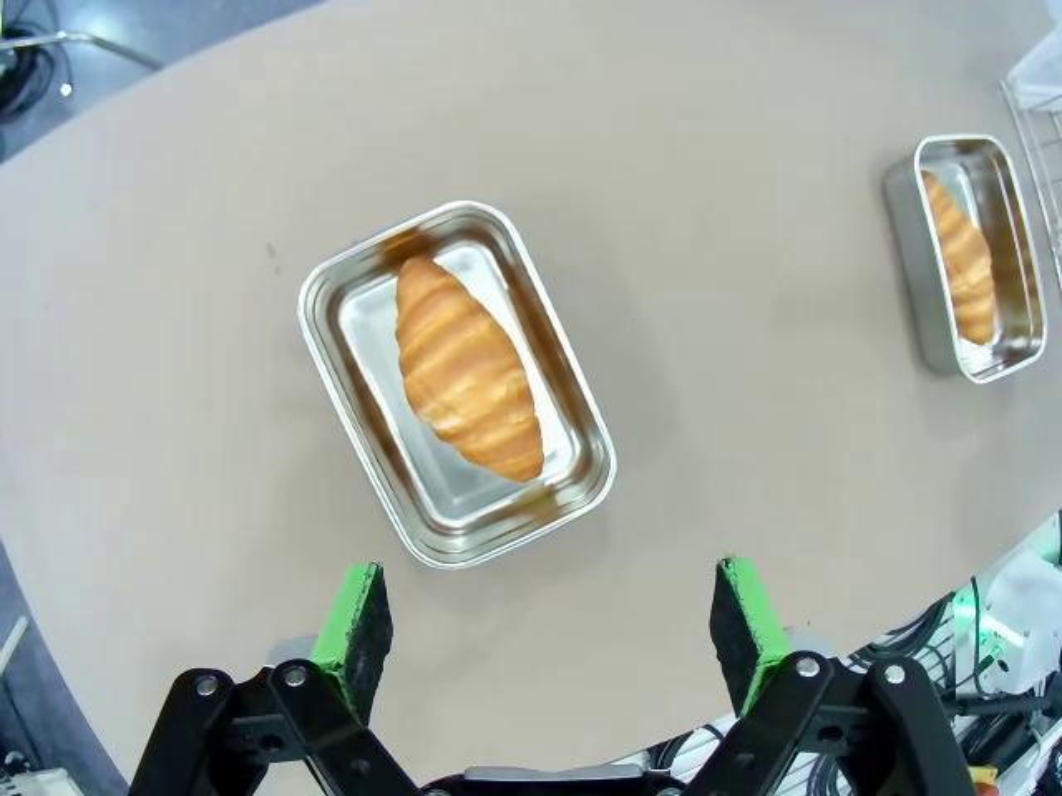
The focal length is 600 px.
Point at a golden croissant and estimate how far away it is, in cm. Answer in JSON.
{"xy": [458, 360], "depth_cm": 32.6}
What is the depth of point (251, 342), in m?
0.354
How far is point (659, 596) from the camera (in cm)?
39.6
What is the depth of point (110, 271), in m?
0.338
